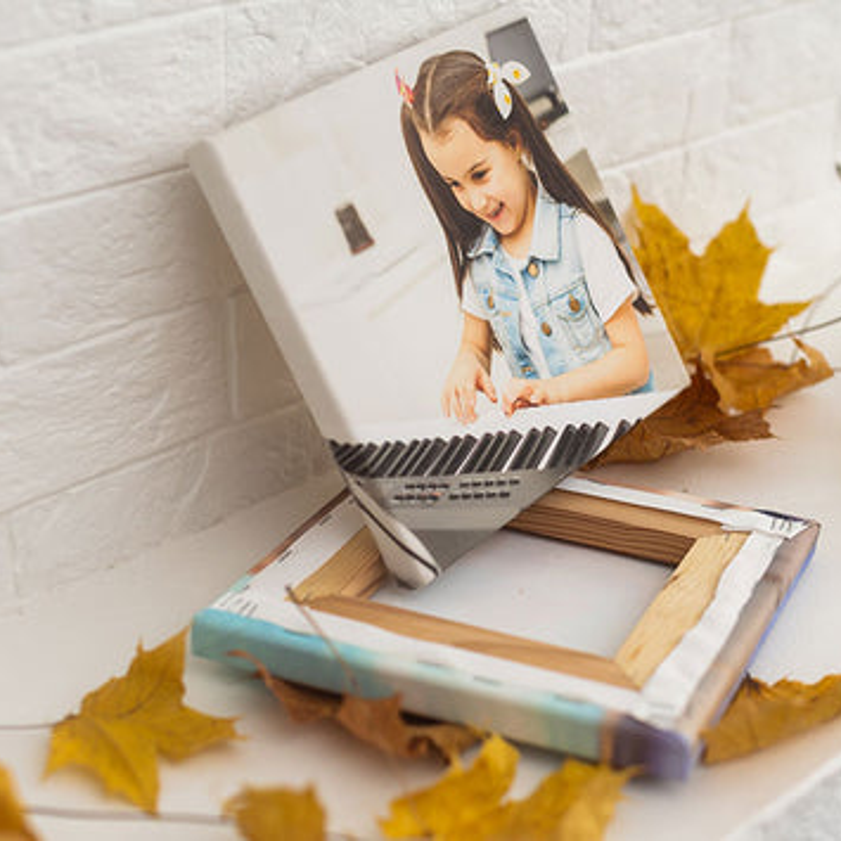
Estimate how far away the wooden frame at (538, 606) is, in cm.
66.0
